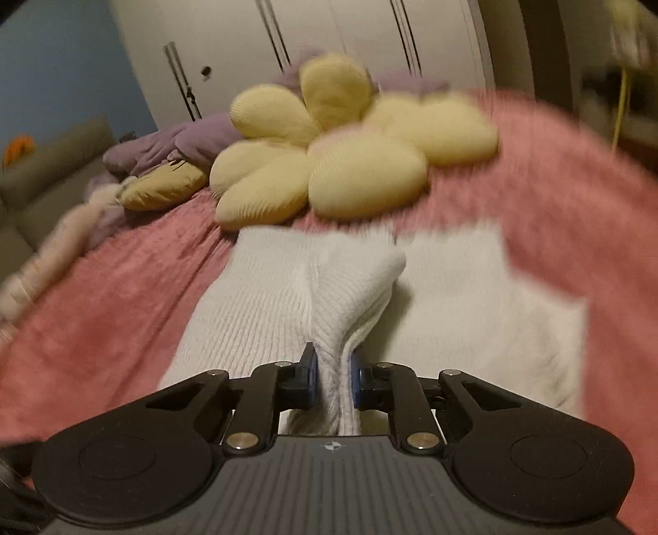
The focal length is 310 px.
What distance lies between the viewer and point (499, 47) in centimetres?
231.3

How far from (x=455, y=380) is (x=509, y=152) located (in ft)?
1.372

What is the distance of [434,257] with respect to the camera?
0.793 feet

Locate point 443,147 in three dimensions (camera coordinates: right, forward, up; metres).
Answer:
(0.145, 0.357, 0.171)

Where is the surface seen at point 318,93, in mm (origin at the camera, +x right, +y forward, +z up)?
(-30, 544, 376)

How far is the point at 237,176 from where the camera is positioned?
20.30 inches

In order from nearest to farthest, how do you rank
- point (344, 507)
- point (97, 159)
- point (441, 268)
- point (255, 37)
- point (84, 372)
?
1. point (344, 507)
2. point (441, 268)
3. point (84, 372)
4. point (97, 159)
5. point (255, 37)

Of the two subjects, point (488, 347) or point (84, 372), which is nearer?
point (488, 347)

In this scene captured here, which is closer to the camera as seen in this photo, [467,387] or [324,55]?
[467,387]

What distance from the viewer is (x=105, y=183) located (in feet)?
2.973

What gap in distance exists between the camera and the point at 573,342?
140 millimetres

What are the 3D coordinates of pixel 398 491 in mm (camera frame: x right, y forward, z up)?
(11, 43, -37)

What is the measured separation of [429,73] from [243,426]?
2080 mm

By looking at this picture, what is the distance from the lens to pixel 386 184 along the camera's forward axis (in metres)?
0.330

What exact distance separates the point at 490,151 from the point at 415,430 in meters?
0.412

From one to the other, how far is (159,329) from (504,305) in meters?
0.347

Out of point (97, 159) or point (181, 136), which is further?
point (97, 159)

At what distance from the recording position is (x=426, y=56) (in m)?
1.472

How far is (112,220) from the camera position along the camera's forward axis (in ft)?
2.453

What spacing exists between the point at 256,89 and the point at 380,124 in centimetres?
27.5

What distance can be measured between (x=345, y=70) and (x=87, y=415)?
0.714 meters

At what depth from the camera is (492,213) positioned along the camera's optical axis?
0.270 m

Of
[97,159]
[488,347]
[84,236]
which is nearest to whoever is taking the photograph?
[488,347]
